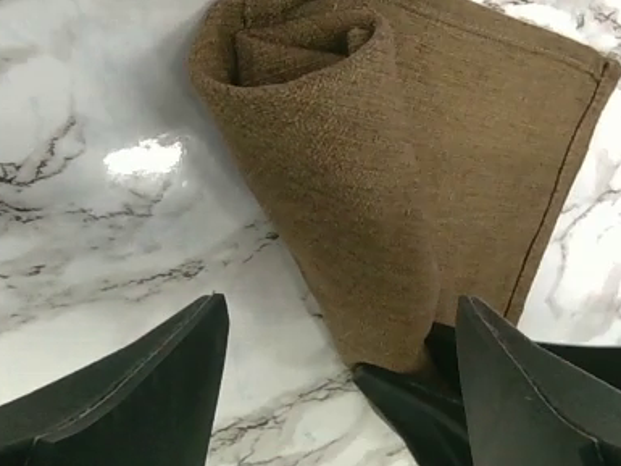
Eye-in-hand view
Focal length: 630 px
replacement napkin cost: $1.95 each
### Give me the range from the camera to the napkin at (395, 145). Answer in millimetres. Digits only.
172

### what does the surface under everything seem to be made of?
white marble, or a marble-look material

### How far from the camera would you say pixel (45, 203) is? Answer in millimetres. Digits only.
174

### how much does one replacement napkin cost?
$1.95

### checking depth order, pixel (113, 400) or pixel (479, 345) nearer the camera?
pixel (113, 400)

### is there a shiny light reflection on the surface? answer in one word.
yes

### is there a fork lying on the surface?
no, there's no fork in view.

### Work out how far pixel (534, 18) is from the camera's viewpoint. Answer in millimetres. Digits only.
238

